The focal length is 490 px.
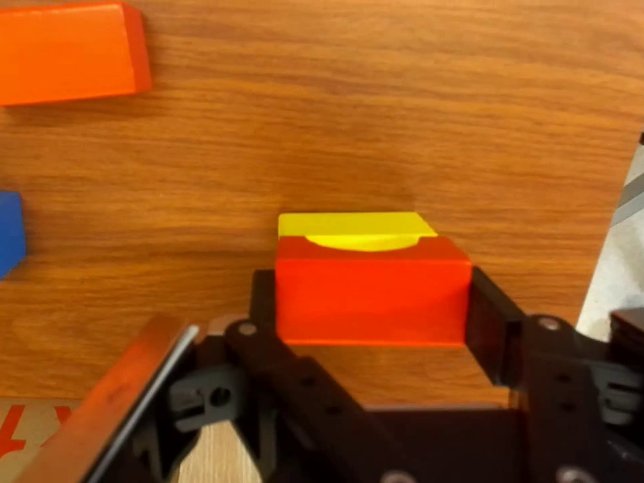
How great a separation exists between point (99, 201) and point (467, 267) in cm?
14.7

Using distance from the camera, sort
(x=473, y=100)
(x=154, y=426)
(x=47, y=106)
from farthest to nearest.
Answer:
(x=473, y=100) > (x=47, y=106) > (x=154, y=426)

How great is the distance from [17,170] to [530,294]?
0.23m

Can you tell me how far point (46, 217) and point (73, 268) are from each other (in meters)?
0.03

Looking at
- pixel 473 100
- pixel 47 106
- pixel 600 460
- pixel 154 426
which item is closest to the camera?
pixel 600 460

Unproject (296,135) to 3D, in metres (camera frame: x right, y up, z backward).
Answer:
(-0.011, 0.043, -0.201)

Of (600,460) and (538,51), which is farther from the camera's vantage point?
(538,51)

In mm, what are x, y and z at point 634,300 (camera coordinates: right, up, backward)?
(725, -137, -1205)

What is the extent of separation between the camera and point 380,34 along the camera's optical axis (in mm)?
192

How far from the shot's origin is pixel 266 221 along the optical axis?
0.21 m

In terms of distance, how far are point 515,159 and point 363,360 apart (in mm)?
118

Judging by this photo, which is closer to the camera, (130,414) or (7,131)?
(130,414)

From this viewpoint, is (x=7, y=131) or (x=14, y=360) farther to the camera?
(x=14, y=360)

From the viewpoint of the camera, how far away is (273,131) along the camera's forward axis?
199 mm

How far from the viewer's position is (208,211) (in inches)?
8.19

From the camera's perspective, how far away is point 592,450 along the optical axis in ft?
0.26

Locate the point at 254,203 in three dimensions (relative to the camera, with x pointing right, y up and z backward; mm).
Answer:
(-29, 16, -209)

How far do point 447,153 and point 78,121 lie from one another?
0.495 ft

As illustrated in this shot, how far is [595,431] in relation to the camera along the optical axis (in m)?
0.08

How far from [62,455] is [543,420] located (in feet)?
0.26

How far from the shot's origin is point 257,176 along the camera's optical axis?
0.20 m

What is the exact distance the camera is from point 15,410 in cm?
24.5

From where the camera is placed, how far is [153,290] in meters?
0.22
